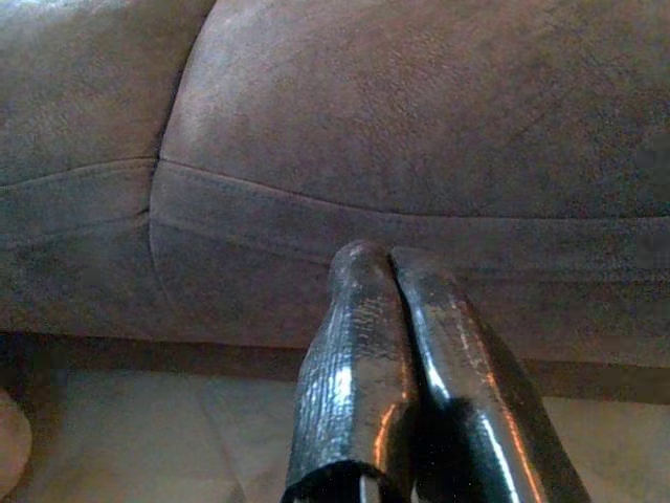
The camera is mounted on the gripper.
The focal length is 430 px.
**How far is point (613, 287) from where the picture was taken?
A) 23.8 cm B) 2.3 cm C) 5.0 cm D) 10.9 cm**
A

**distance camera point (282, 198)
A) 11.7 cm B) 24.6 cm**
B

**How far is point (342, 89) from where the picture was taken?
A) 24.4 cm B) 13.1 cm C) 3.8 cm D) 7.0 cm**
A

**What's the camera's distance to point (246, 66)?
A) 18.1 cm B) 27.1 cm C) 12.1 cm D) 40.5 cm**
B

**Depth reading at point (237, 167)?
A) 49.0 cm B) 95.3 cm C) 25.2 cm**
C

